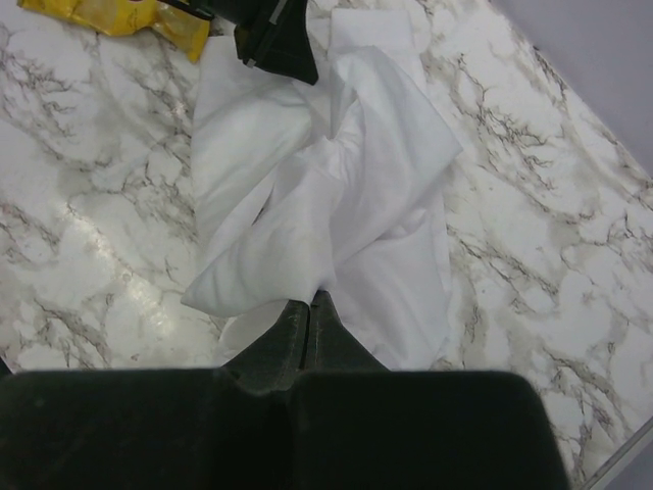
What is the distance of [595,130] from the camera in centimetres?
48.7

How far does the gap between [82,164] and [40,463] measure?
50.5 centimetres

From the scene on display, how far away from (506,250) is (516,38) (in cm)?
27.0

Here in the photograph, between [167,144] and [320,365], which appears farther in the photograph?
[167,144]

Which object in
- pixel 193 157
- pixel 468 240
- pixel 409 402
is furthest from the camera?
pixel 468 240

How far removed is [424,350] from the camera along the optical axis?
39.6 centimetres

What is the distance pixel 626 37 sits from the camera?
41.0cm

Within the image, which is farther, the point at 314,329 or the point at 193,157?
the point at 193,157

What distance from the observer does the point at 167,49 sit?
471 millimetres

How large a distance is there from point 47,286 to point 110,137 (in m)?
0.179

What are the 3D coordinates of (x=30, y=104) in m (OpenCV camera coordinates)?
(-0.344, -0.164, 0.455)

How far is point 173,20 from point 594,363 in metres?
0.608

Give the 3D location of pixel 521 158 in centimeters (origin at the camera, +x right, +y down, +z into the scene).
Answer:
(23.1, -10.6, 47.7)

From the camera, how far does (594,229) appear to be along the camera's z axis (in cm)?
47.1

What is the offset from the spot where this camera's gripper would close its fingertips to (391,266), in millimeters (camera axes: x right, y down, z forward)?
(68, 0, 255)

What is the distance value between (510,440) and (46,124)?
0.563 metres

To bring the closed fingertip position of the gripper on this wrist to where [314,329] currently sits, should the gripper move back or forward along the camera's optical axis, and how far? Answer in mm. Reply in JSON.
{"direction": "back", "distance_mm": 45}

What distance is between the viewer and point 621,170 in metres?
0.482

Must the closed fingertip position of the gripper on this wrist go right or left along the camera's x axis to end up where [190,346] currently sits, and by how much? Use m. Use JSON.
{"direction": "left", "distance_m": 0.144}

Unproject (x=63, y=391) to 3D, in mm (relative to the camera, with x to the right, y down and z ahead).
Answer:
(-22, 12, 33)

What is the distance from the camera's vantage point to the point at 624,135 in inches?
18.84

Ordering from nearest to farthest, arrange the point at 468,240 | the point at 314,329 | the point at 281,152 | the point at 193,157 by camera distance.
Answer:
the point at 314,329 < the point at 281,152 < the point at 193,157 < the point at 468,240

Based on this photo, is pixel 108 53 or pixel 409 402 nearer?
pixel 409 402

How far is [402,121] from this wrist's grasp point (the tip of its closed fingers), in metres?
0.305

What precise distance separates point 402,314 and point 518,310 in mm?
156

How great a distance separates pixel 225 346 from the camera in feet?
1.405

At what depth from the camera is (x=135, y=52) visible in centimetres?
46.9
